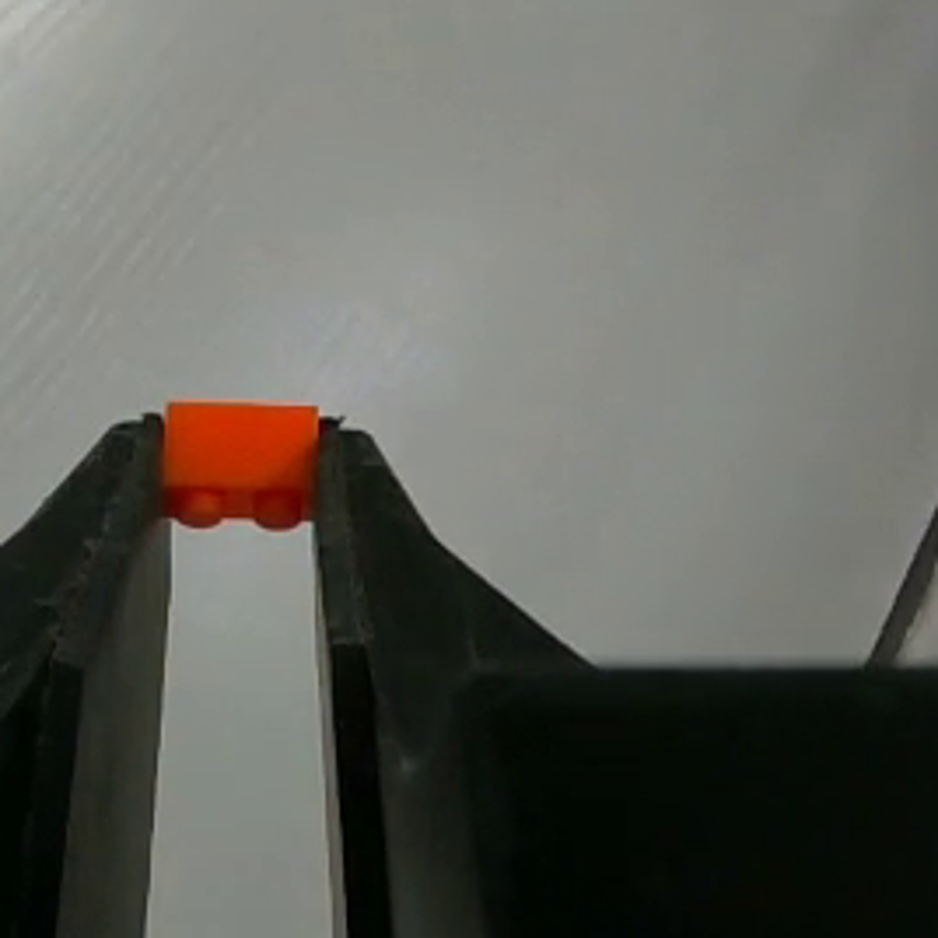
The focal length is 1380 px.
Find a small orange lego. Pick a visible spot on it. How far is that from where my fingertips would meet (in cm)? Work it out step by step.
Where the fingertips would meet: pixel (241, 466), depth ≈ 14.9 cm
Small orange lego: pixel (239, 460), depth ≈ 13.8 cm
Forward = object depth − fingertip depth = 13.8 − 14.9 = -1.1 cm
Right of the fingertips ≈ 0.0 cm
Down from the fingertips ≈ -0.2 cm
Straight-line distance = √(forward² + right² + down²) = √((-1.1)² + 0.0² + (-0.2)²) = 1.1 cm
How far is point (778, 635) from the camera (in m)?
0.413
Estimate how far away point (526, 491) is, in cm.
37.0
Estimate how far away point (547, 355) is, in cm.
37.9
